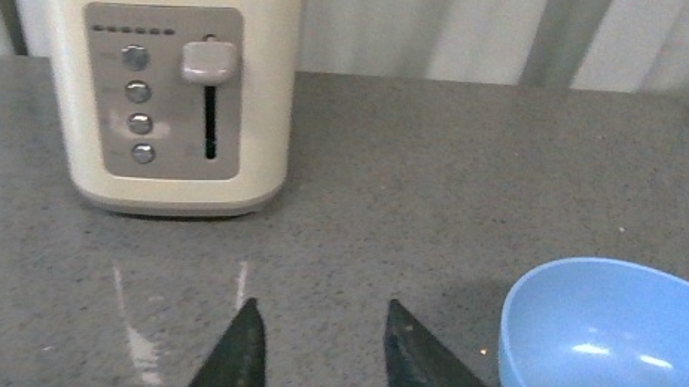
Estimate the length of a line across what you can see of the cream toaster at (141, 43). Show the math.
True span ≈ 13.9 cm
Opposite edges: (52, 43), (298, 43)
Span in pixels = 298 − 52 = 246 px
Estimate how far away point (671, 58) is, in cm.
60.4
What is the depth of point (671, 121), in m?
0.582
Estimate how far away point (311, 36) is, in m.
0.592
